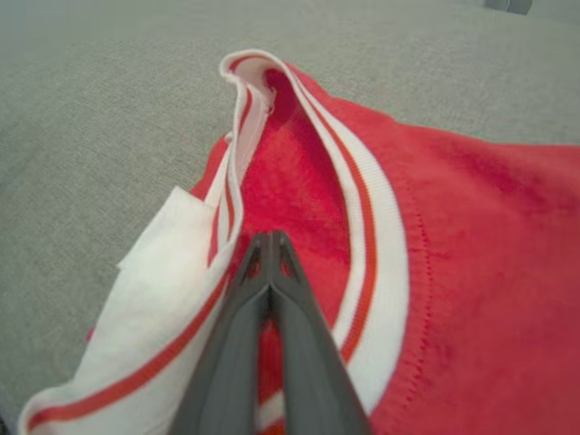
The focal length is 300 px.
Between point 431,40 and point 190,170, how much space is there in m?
0.201

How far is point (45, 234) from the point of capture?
0.463 feet

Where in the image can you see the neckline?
(379,234)

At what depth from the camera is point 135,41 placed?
25.9cm

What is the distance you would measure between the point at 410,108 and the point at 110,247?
0.561 ft

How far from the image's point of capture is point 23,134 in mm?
188

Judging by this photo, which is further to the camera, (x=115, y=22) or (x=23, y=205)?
(x=115, y=22)

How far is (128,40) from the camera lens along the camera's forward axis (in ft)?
0.860

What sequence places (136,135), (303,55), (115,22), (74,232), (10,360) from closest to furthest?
(10,360)
(74,232)
(136,135)
(303,55)
(115,22)

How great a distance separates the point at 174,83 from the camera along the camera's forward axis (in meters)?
0.204

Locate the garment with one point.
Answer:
[476,241]

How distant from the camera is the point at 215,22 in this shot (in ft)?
0.887

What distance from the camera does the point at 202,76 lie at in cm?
20.7

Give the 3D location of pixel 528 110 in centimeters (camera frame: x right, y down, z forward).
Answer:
(12.6, -5.7, 16.7)

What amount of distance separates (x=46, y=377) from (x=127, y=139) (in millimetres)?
129

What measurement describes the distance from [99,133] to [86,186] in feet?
0.147

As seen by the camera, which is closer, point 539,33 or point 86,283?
point 86,283

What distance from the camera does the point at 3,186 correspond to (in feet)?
0.534

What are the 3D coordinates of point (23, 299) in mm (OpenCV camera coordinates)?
(-125, 39, 126)
